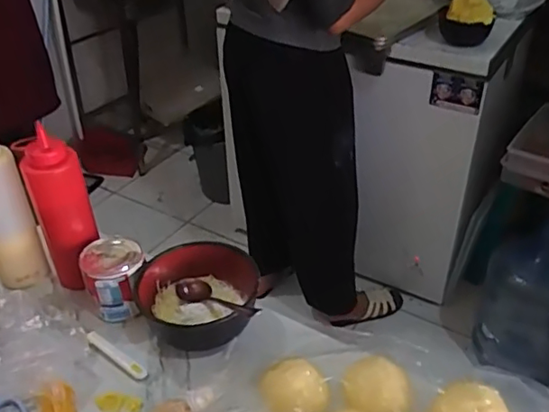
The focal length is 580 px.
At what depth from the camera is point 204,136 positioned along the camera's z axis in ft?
7.373

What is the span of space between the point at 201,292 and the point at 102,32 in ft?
6.916

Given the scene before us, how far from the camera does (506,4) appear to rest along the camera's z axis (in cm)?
154.7

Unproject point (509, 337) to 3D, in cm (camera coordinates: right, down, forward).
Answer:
(65.7, 36.8, 161.8)

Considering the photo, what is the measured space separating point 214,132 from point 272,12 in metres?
0.967

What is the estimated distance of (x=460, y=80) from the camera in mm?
1441

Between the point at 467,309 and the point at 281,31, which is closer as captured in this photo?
the point at 281,31

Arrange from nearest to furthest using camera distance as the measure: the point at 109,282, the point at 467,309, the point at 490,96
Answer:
the point at 109,282 < the point at 490,96 < the point at 467,309

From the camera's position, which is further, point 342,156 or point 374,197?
point 374,197

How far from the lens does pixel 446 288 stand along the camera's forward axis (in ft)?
6.073

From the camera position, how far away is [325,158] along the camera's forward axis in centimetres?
160.9

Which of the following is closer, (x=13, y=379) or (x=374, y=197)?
(x=13, y=379)

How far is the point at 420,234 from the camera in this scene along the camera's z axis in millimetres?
1875

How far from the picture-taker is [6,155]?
696 millimetres

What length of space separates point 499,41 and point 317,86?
0.464 metres

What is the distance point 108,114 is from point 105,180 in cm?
40.4

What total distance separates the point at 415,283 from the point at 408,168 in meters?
0.403

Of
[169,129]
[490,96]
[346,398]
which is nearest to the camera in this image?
[346,398]

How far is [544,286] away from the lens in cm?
149.8

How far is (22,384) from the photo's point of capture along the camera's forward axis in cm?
62.8

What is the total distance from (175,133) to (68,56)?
578mm

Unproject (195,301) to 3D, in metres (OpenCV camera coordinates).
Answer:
(-0.097, 0.117, 0.720)

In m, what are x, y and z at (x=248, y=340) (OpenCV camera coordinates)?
(-0.031, 0.159, 0.694)
